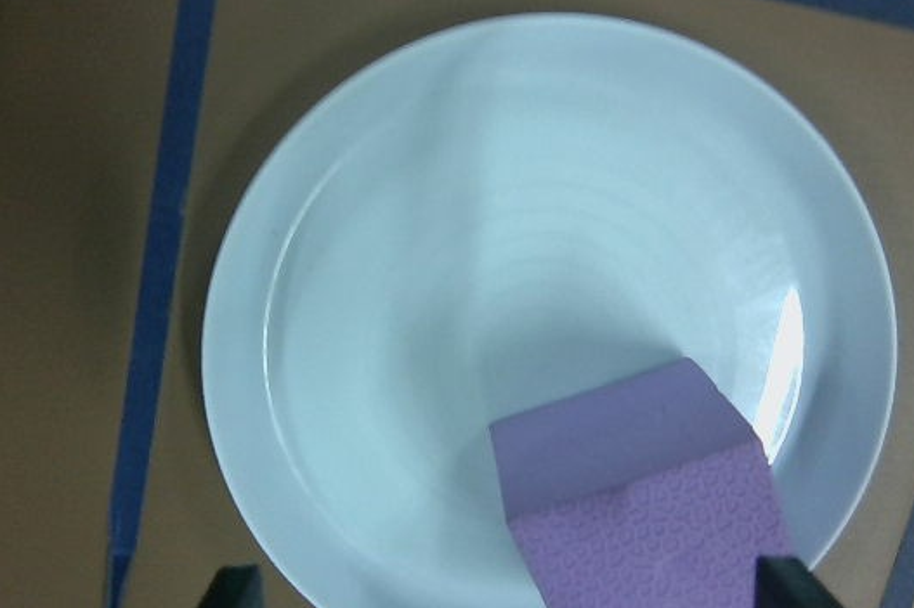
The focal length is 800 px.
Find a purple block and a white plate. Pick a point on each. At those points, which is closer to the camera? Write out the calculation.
Purple block: at (651, 548), depth ≈ 18.4 cm
White plate: at (389, 305), depth ≈ 23.2 cm
Comparison: 18.4 < 23.2
Closer: purple block
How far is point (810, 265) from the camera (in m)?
0.228
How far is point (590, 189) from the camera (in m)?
0.226
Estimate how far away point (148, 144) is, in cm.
22.8
